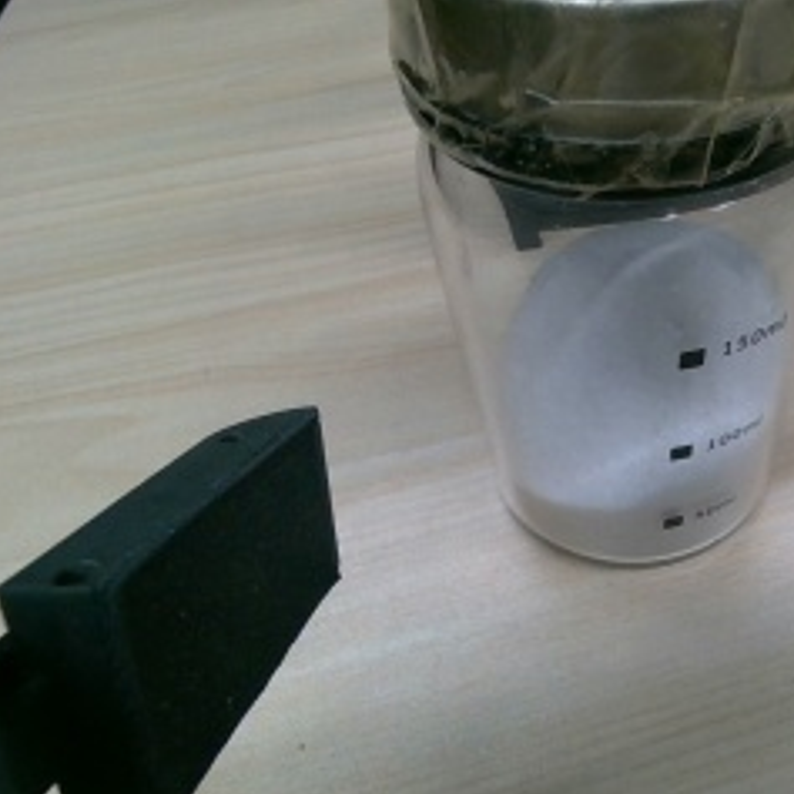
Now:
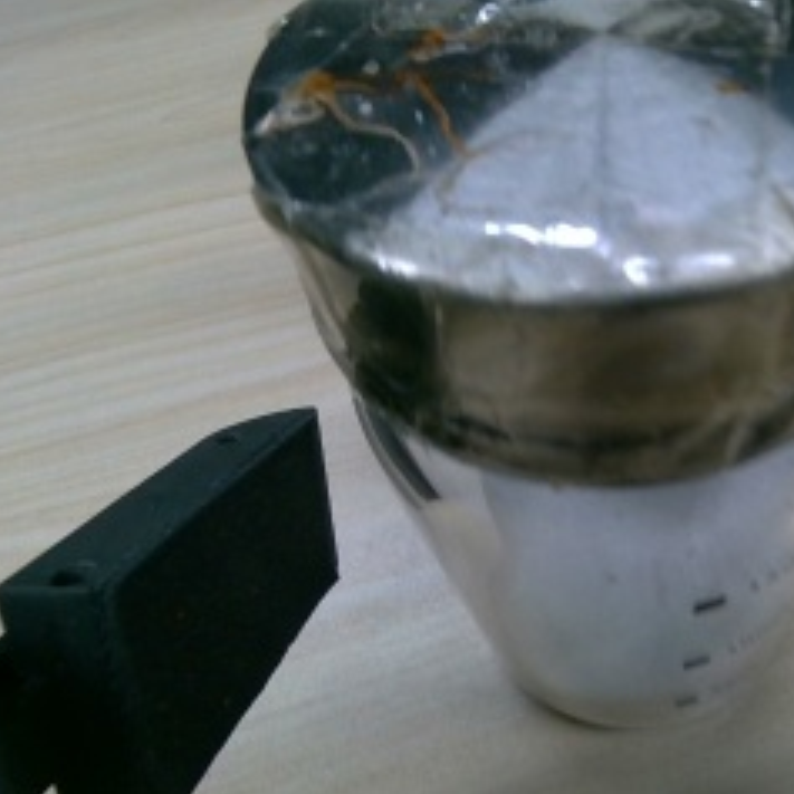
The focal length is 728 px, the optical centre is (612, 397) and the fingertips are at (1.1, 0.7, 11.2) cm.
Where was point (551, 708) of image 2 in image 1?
[550, 544]
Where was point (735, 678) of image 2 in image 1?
[717, 506]
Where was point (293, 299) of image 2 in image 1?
[341, 230]
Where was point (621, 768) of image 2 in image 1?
[618, 612]
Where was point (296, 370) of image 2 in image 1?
[341, 285]
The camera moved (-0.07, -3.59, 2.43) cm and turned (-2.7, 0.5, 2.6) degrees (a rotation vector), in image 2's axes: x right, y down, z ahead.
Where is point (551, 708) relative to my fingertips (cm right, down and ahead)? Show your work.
In image 1: (550, 544)
Lens distortion: small
With the camera's turn undone = (550, 544) rotated by (2.7, -0.5, -2.6) degrees = (550, 511)
Parallax in y = 511 − 708 = -197 px
Pixels from centre = 511 − 397 = 114 px
Depth = (focal length × move down − pixels from centre × move ahead) ÷ parallax = (728 × (-3.59) − 114 × 2.43) ÷ (-197) = (-2613.52 − 277.02) ÷ (-197) = -2890.54 ÷ (-197) = 14.7 cm
Right of the camera = (x − centre x) × depth ÷ focal length = (551 − 612) × 14.7 ÷ 728 = -1.2 cm
Down from the camera = (y − centre y) × depth ÷ focal length = (708 − 397) × 14.7 ÷ 728 = 6.3 cm
Offset = (right, down, depth) − fingertips = (-1.2, 6.3, 14.7) − (1.1, 0.7, 11.2) = (-2.3, 5.6, 3.5) cm
If I closed now, would that point be between the fingertips? no
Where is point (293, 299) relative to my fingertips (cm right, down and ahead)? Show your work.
In image 1: (341, 230)
Lens distortion: small
With the camera's turn undone = (341, 230) rotated by (2.7, -0.5, -2.6) degrees = (322, 206)
Parallax in y = 206 − 299 = -93 px
Pixels from centre = 206 − 397 = -191 px
Depth = (focal length × move down − pixels from centre × move ahead) ÷ parallax = (728 × (-3.59) − (-191) × 2.43) ÷ (-93) = (-2613.52 − (-464.13)) ÷ (-93) = -2149.39 ÷ (-93) = 23.1 cm
Right of the camera = (x − centre x) × depth ÷ focal length = (293 − 612) × 23.1 ÷ 728 = -10.1 cm
Down from the camera = (y − centre y) × depth ÷ focal length = (299 − 397) × 23.1 ÷ 728 = -3.1 cm
Offset = (right, down, depth) − fingertips = (-10.1, -3.1, 23.1) − (1.1, 0.7, 11.2) = (-11.2, -3.8, 11.9) cm
If I closed now, would that point be between the fingertips? no
